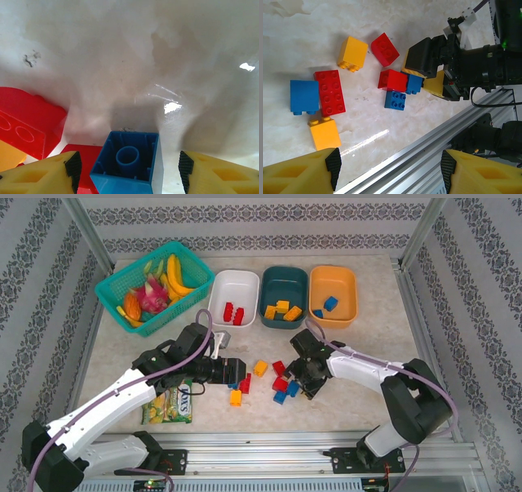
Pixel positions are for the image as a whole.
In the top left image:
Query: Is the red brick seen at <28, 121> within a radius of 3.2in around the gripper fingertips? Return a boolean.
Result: True
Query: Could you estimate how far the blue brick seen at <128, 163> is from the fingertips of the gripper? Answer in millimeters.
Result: Roughly 8mm.
